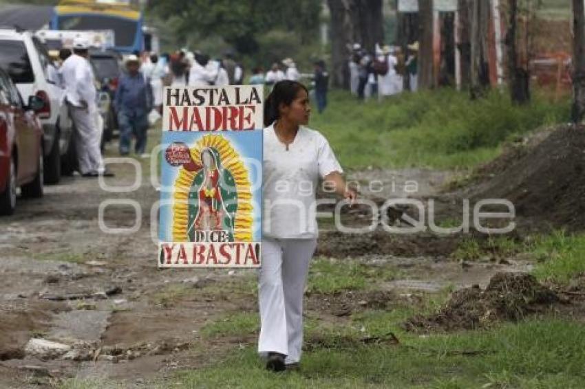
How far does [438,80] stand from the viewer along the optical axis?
45688mm

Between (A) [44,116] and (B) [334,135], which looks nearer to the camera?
(A) [44,116]

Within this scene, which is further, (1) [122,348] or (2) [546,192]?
(2) [546,192]

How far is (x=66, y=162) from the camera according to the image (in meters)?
26.5

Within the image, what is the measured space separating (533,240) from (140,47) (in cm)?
4283

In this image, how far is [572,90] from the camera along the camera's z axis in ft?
84.2

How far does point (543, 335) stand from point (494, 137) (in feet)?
60.2

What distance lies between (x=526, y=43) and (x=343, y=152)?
3.88m

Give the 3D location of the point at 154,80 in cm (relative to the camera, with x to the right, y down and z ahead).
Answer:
(-344, -284, 4528)

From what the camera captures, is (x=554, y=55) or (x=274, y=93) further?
(x=554, y=55)

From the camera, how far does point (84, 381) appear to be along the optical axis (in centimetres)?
949

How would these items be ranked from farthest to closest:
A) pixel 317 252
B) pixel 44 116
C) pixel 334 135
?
pixel 334 135
pixel 44 116
pixel 317 252

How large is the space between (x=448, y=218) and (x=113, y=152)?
15238 mm

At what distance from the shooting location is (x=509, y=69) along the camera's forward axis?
100 ft

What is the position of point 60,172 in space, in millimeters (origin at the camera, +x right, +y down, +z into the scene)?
(-3242, -312, 25344)

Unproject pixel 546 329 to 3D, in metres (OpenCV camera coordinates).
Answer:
(1.45, 0.77, 10.36)

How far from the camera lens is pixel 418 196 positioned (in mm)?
21047

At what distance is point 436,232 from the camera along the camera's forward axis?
16703 mm

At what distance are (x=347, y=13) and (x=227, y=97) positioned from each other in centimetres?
5601

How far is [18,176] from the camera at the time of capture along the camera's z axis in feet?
65.6

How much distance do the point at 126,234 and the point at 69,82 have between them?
8578 mm

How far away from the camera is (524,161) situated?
19609 mm

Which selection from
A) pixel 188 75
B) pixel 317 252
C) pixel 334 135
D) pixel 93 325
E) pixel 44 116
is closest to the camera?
pixel 93 325
